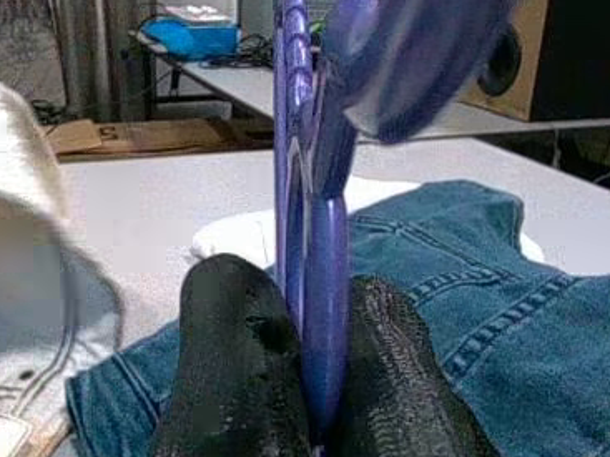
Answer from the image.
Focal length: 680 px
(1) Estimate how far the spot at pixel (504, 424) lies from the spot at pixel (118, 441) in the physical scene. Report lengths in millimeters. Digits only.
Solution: 145
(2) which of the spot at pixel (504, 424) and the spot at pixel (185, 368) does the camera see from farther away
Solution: spot at pixel (504, 424)
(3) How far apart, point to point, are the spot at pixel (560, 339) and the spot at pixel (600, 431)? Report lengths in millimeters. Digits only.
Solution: 43
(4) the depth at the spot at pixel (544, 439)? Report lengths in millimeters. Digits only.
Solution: 219
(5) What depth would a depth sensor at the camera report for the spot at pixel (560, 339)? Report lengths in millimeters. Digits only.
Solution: 254
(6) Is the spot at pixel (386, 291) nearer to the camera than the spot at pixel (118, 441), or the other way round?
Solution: spot at pixel (386, 291)
